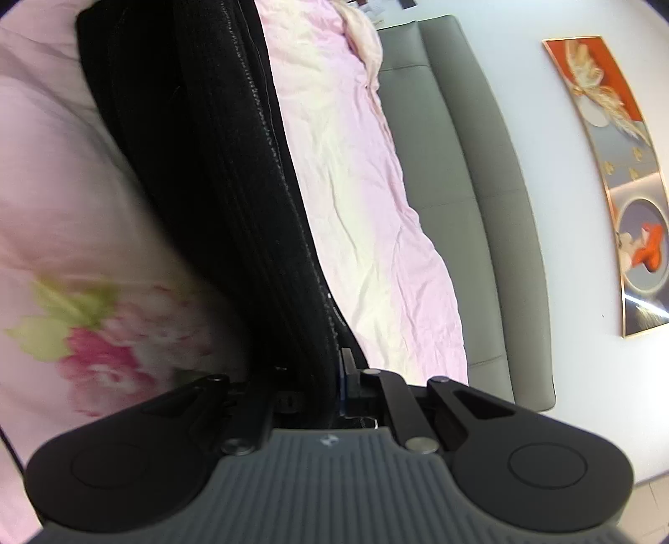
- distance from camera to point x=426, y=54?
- 103.4 cm.
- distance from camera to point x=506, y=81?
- 101.5 cm.
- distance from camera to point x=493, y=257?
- 102.3 cm.
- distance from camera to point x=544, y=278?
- 98.0 cm.
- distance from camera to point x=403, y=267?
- 72.9 cm.
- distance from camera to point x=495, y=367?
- 100.9 cm.
